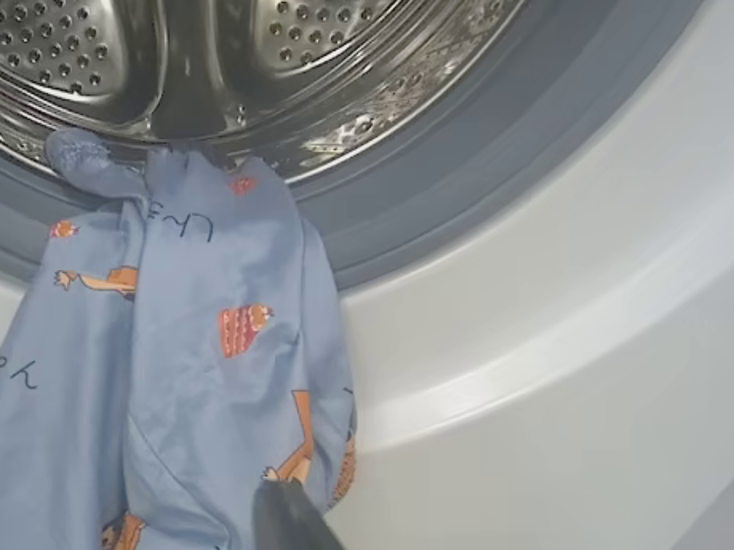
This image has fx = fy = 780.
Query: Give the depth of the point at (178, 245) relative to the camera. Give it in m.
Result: 0.290
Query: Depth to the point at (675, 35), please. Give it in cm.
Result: 30.9
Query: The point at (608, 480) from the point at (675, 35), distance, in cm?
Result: 20.1
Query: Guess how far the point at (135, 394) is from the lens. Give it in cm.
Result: 27.6
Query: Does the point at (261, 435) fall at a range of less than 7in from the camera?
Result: no
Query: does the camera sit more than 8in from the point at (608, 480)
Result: yes
